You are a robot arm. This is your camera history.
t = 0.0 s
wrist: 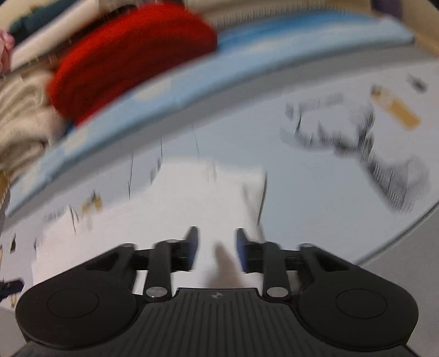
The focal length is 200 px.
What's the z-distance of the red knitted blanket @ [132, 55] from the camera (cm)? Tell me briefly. Roughly 47.9 cm from the viewpoint.
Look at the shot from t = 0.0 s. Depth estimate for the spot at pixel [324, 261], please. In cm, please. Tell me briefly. Around 7.5 cm.
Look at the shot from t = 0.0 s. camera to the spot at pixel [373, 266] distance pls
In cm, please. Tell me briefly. Roughly 15.9 cm from the viewpoint.
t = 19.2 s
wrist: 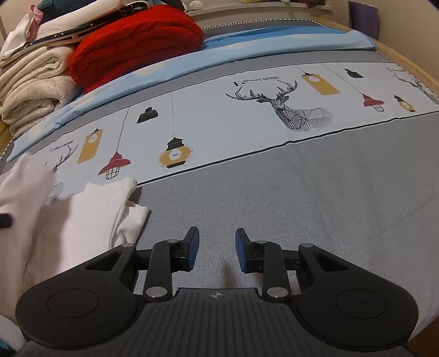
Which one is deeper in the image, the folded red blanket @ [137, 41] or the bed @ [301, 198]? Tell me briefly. The folded red blanket, it's more distant.
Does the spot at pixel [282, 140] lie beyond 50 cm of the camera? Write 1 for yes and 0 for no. 0
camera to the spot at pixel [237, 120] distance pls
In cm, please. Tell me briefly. Its depth is about 39.4 cm.
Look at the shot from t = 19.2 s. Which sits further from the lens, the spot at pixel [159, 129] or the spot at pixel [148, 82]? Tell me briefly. the spot at pixel [148, 82]
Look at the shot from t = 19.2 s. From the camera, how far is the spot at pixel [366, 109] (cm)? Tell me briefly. Approximately 35.5 cm.
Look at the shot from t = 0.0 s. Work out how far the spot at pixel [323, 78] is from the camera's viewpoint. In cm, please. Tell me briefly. Its depth is about 35.1 cm.
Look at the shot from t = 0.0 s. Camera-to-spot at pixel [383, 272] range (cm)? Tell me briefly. It's roughly 15.0 cm from the lens.
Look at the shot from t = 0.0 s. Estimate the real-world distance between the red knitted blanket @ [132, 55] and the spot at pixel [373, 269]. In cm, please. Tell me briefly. I get 70.3 cm.
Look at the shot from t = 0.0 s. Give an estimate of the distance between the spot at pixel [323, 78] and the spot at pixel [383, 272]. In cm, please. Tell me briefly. 37.9 cm
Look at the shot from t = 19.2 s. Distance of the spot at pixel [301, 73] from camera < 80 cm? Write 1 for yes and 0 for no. 1
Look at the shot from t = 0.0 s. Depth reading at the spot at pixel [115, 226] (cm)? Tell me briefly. 30.3 cm or so.
